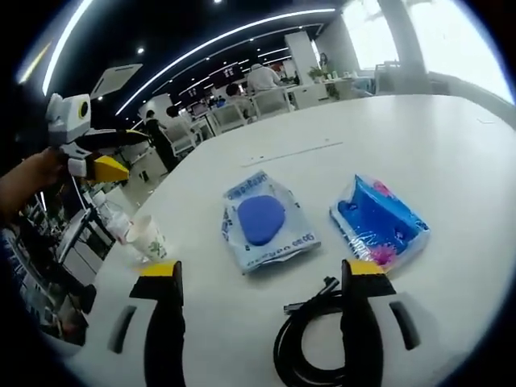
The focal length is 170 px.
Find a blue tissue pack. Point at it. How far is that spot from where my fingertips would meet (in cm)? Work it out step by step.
Where the fingertips would meet: at (275, 259), depth ≈ 12.8 cm
Blue tissue pack: at (268, 230), depth ≈ 24.6 cm
Ahead = object depth - fingertip depth = 24.6 - 12.8 = 11.8 cm
Right of the fingertips ≈ -0.1 cm
Down from the fingertips ≈ 0.4 cm
Total distance = sqrt(ahead^2 + right^2 + down^2) = sqrt(11.8^2 + (-0.1)^2 + 0.4^2) = 11.8 cm
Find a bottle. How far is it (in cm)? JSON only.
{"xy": [115, 219], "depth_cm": 23.8}
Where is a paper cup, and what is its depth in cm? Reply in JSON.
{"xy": [143, 237], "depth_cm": 23.2}
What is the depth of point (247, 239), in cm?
24.9
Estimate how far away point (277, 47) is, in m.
3.918
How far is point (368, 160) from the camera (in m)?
0.308
